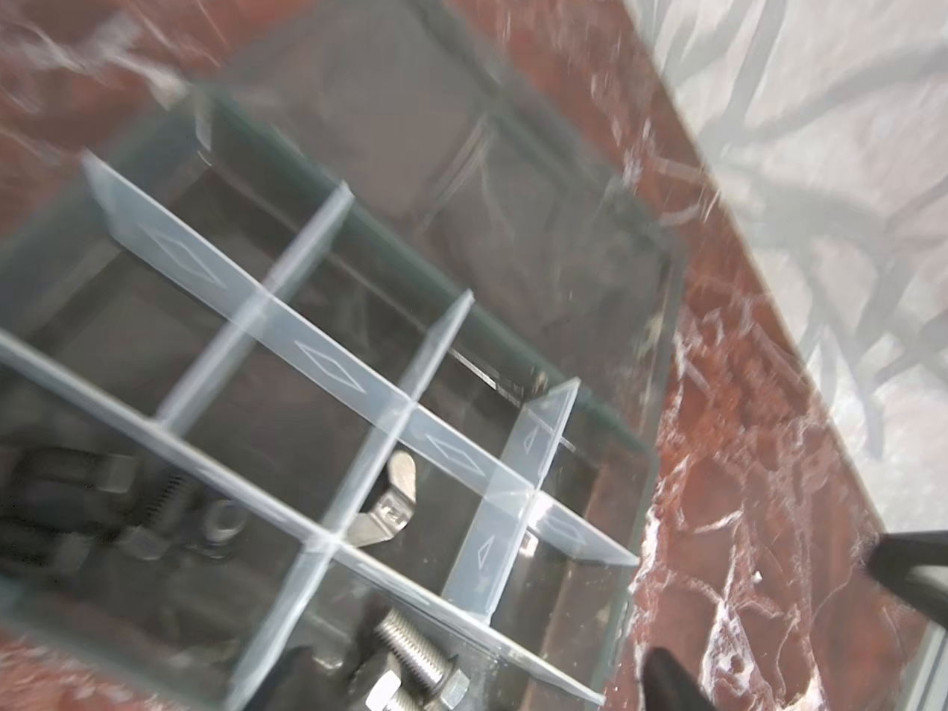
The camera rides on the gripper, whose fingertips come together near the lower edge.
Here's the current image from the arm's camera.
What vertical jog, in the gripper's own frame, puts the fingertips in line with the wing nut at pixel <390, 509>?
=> Down 6.9 centimeters.
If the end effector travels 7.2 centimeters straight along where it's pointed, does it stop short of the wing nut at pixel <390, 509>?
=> Yep.
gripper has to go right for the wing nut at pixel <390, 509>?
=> Nope.
